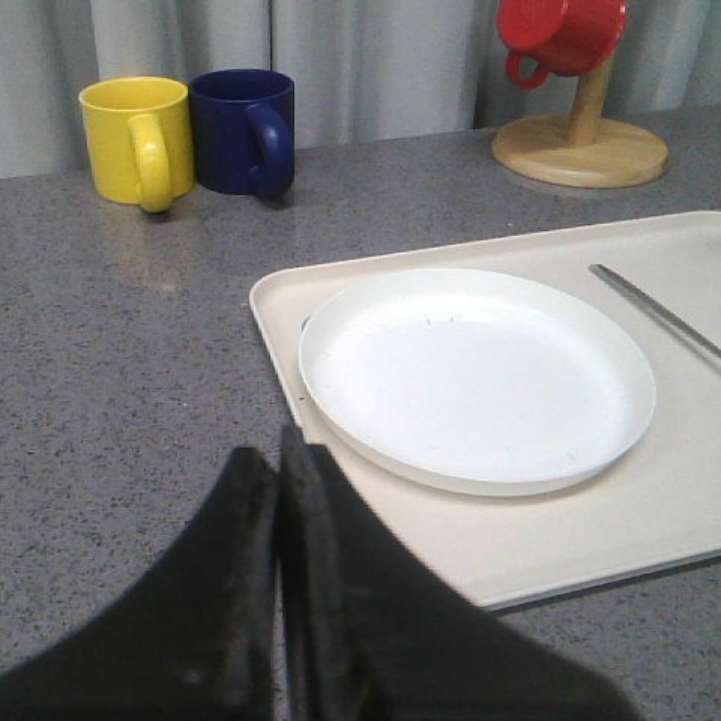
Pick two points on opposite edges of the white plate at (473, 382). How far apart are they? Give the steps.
Actual size ~ 18.0 cm
Opposite edges: (304, 382), (654, 382)
Size in the image = 654 - 304 = 350 px
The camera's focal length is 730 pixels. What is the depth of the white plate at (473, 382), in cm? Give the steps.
Distance = focal length * actual size / size in the image = 730 * 18.0 / 350 = 37.5 cm
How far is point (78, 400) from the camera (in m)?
0.409
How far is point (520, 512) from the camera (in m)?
0.335
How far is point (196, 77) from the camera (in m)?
0.675
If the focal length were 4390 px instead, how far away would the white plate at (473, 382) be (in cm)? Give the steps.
Distance = focal length * actual size / size in the image = 4390 * 18.0 / 350 = 225.8 cm
